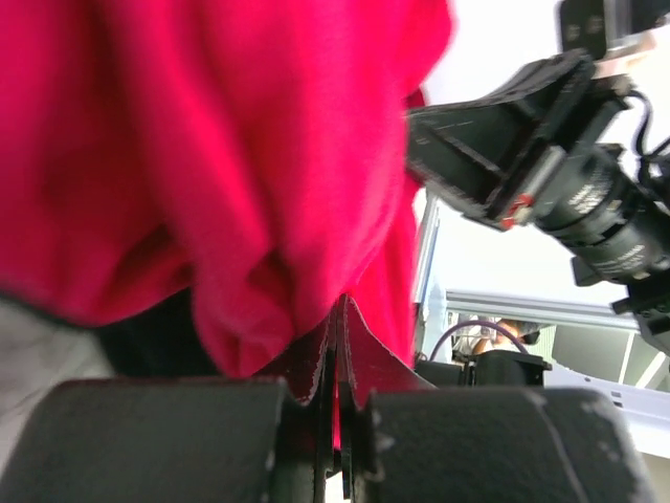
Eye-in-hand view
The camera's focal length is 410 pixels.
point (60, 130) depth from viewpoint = 8.6 centimetres
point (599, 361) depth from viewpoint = 104.2 centimetres
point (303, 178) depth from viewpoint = 10.1 centimetres
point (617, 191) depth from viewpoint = 23.2 centimetres
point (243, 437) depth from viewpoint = 3.0 centimetres
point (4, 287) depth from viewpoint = 8.6 centimetres
